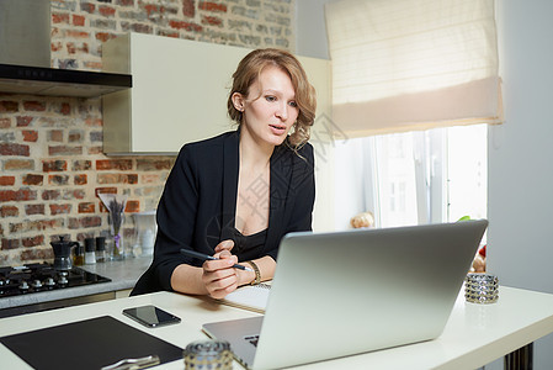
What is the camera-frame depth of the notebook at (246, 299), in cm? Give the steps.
Edges: (221, 300), (265, 310)
Actual span across the view ≈ 11.3 cm
Span in pixels = √((265 − 221)² + (310 − 300)²) = 45 px
Focal length ≈ 570 px
Distance = focal length × actual span / span in pixels = 570 × 11.3 / 45 = 143.1 cm
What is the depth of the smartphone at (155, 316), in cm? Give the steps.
Edges: (122, 312), (180, 321)
Actual span across the view ≈ 13.5 cm
Span in pixels = √((180 − 122)² + (321 − 312)²) = 59 px
Distance = focal length × actual span / span in pixels = 570 × 13.5 / 59 = 130.4 cm
